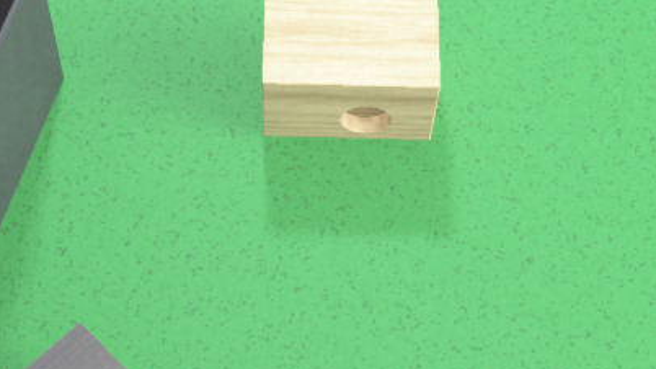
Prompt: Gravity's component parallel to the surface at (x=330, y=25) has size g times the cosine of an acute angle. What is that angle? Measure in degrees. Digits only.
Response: 90

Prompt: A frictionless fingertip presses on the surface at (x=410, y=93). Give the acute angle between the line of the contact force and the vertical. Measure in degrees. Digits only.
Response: 88

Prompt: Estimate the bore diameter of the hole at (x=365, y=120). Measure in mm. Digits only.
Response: 22

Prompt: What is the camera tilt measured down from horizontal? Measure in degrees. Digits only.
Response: 61

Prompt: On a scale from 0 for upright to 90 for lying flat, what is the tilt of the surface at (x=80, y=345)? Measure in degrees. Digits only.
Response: 90

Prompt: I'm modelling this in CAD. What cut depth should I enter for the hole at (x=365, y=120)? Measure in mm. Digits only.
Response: 8

